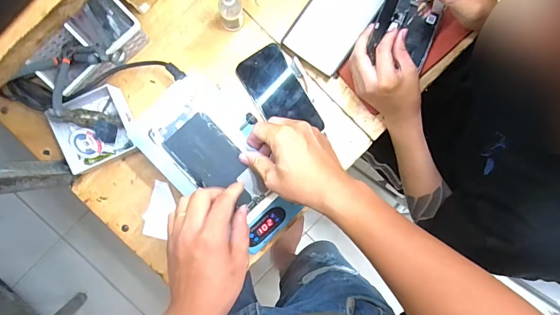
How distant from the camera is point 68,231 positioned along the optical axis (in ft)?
4.36

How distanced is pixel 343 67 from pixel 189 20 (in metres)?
0.25

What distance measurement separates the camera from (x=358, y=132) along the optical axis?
59.7cm

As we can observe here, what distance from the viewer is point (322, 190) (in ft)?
1.22

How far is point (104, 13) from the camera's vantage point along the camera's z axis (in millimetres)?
534

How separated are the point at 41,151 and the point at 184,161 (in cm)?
29.1

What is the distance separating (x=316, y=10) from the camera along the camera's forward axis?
0.58 m

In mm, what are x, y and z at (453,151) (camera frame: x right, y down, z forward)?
(329, -11, 698)

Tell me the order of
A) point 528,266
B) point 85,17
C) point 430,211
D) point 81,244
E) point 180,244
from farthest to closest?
point 81,244
point 430,211
point 85,17
point 528,266
point 180,244

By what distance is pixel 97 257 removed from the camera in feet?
4.39

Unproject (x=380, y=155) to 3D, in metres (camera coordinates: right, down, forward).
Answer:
(0.220, -0.005, 0.809)

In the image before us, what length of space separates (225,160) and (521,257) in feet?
1.19

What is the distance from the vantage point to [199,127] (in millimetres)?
454

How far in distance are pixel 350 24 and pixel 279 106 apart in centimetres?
16.9

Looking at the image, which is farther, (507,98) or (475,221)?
(507,98)

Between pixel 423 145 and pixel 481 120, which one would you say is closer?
pixel 423 145

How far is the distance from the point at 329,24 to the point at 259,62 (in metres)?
0.13

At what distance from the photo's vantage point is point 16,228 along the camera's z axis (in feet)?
4.28

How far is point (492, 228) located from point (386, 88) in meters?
0.22

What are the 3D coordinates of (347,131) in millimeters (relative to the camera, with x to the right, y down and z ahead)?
(108, -42, 594)

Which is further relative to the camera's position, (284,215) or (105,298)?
(105,298)

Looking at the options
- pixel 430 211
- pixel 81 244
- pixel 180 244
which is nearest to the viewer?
pixel 180 244

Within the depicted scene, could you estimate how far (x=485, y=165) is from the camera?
0.53 metres
